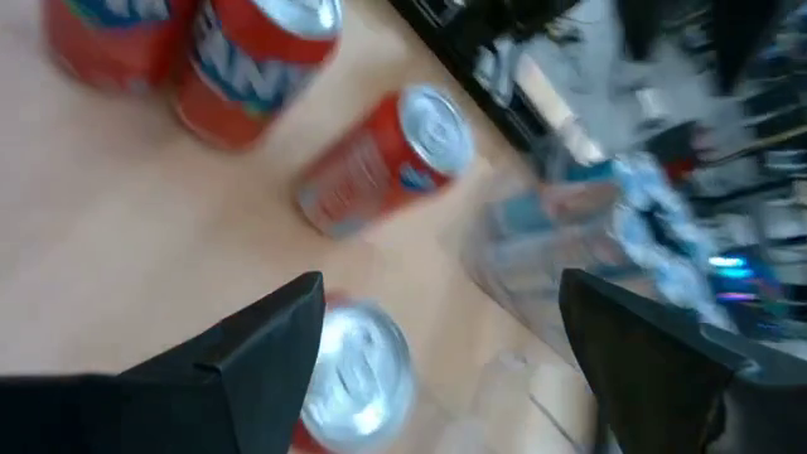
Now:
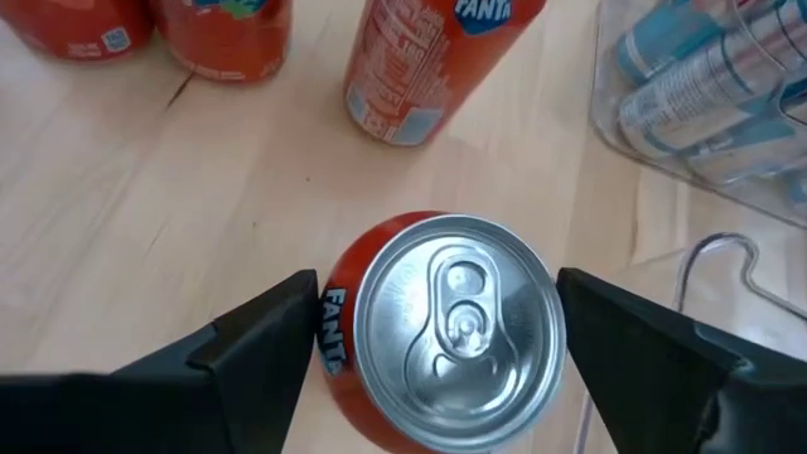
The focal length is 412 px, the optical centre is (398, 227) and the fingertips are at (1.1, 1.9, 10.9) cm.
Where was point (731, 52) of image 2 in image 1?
[552, 242]
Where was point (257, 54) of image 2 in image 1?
[242, 135]
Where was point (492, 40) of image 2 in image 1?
[415, 197]
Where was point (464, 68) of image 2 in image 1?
[392, 206]
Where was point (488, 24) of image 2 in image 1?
[417, 188]
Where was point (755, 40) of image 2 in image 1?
[566, 241]
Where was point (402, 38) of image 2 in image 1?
[360, 172]
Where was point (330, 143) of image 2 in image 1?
[273, 215]
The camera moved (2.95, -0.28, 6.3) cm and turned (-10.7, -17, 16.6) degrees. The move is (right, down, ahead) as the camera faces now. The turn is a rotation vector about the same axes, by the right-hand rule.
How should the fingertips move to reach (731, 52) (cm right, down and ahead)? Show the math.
Same point in image 1: (552, 242)
Lens distortion: small
Without the rotation = (552, 242) rotated by (10.7, 17, -16.6) degrees = (703, 86)
Shift in y = 86 - 52 = 34 px
Pixels from centre = 86 - 227 = -141 px
Depth = (focal length * move down - pixels from centre * move ahead) / shift = (412 * (-0.28) - (-141) * 6.3) / 34 = (-115.36 - (-888.3)) / 34 = 772.94 / 34 = 22.7 cm
Right of the camera ~ 18.7 cm
Down from the camera ~ -9.8 cm
Offset = (right, down, depth) - fingertips = (18.7, -9.8, 22.7) - (1.1, 1.9, 10.9) = (17.6, -11.7, 11.8) cm
Between the fingers? no
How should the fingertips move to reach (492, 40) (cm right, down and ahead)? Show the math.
Same point in image 1: (415, 197)
Lens distortion: small
Without the rotation = (415, 197) rotated by (10.7, 17, -16.6) degrees = (522, 91)
Shift in y = 91 - 40 = 51 px
Pixels from centre = 91 - 227 = -136 px
Depth = (focal length * move down - pixels from centre * move ahead) / shift = (412 * (-0.28) - (-136) * 6.3) / 51 = (-115.36 - (-856.8)) / 51 = 741.44 / 51 = 14.5 cm
Right of the camera = (x - centre x) * depth / focal length = (492 - 398) * 14.5 / 412 = 3.3 cm
Down from the camera = (y - centre y) * depth / focal length = (40 - 227) * 14.5 / 412 = -6.6 cm
Offset = (right, down, depth) - fingertips = (3.3, -6.6, 14.5) - (1.1, 1.9, 10.9) = (2.2, -8.5, 3.6) cm
Between the fingers? no
